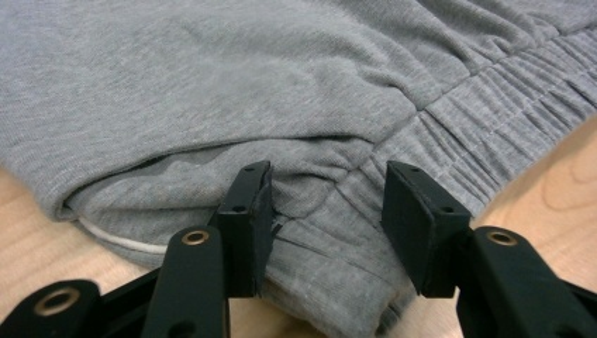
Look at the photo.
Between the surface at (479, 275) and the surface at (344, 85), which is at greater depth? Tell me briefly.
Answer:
The surface at (344, 85) is the more distant one.
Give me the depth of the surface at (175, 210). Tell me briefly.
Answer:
It's roughly 9.8 cm from the lens.
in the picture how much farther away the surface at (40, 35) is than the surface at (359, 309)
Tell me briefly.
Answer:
by 5.4 cm
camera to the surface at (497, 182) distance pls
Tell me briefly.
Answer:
Looks like 10.6 cm.
